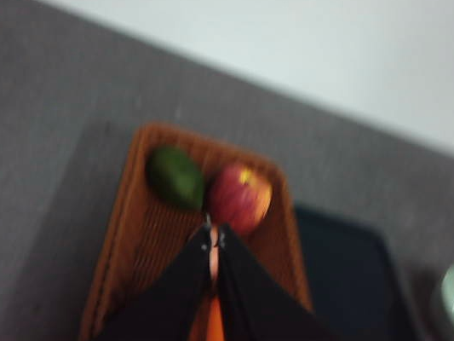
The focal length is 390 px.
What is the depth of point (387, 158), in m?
0.776
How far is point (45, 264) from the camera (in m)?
0.362
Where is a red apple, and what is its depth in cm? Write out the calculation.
Pixel: (239, 193)
Edge pixels: (212, 185), (266, 212)
Apparent size = √((266 − 212)² + (212 − 185)²) = 60 px
True size ≈ 6.6 cm
Distance from the camera = focal length × true size / apparent size = 390 × 6.6 / 60 = 42.9 cm
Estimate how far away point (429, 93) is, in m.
0.812
